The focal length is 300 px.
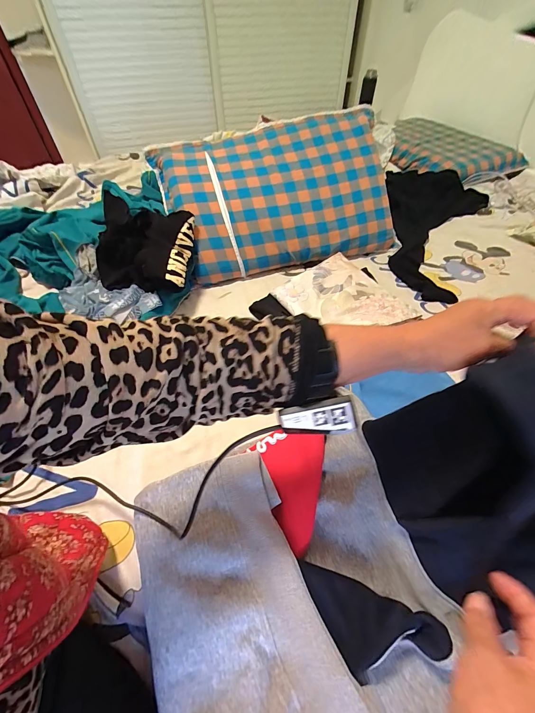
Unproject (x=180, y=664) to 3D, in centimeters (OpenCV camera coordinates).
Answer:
(-8.7, 30.9, 29.9)

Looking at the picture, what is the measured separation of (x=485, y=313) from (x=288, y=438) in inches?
12.16

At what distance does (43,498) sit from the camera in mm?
447

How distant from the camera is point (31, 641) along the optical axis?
18.4cm

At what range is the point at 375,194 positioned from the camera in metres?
0.848

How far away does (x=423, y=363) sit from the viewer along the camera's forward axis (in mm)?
272

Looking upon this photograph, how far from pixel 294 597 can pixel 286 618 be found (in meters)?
0.020

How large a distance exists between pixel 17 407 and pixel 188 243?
62.9 cm

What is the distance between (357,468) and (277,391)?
8.95 inches

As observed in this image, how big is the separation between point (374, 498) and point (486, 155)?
147.3cm

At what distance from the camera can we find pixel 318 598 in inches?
14.16

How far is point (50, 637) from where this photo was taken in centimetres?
20.1

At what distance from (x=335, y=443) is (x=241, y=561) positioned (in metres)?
0.194

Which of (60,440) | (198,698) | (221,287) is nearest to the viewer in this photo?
(60,440)

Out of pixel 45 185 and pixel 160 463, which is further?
pixel 45 185

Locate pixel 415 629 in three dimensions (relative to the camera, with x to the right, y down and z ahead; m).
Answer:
(0.158, 0.291, 0.318)

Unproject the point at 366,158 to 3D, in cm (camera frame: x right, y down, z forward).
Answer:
(28.3, -56.5, 84.8)

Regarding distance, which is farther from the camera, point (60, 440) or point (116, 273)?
point (116, 273)

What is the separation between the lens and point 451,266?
84.1 centimetres

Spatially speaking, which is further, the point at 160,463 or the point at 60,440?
the point at 160,463

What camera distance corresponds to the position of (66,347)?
0.186m

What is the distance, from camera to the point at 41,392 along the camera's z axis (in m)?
0.165

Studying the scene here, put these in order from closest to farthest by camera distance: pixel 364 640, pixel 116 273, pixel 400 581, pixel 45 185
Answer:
pixel 364 640 → pixel 400 581 → pixel 116 273 → pixel 45 185
